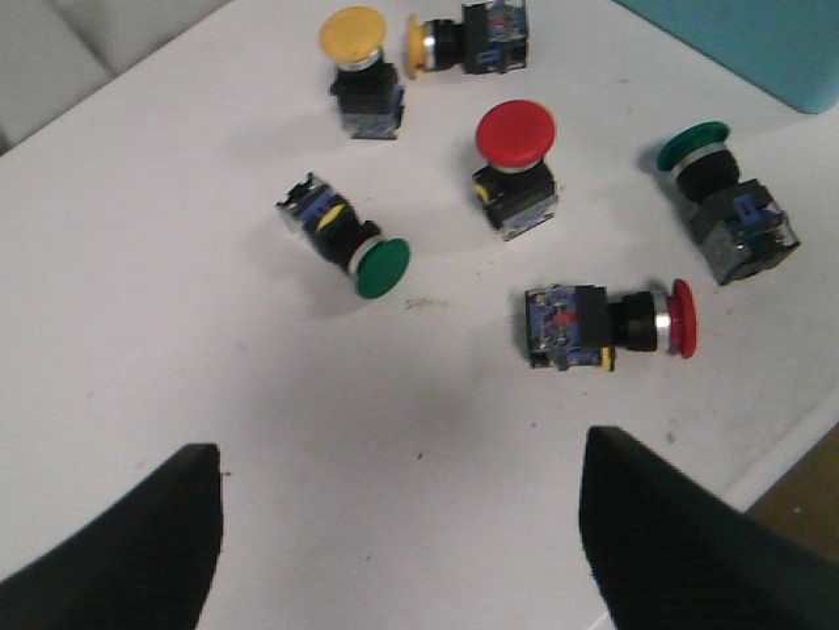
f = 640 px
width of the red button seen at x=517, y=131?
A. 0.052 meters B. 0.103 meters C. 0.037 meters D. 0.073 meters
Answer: C. 0.037 meters
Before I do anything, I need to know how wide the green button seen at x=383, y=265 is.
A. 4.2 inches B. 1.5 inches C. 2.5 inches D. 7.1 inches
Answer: B. 1.5 inches
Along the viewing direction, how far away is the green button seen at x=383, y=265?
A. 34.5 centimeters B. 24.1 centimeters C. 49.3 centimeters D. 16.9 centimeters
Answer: A. 34.5 centimeters
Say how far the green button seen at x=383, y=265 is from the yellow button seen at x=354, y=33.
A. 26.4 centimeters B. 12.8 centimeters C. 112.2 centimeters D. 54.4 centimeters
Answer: B. 12.8 centimeters
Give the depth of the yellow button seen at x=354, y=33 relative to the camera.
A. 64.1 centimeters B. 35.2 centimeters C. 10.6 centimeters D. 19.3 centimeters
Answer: B. 35.2 centimeters
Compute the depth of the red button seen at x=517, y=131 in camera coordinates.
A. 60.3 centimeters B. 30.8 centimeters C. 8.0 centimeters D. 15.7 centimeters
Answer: B. 30.8 centimeters
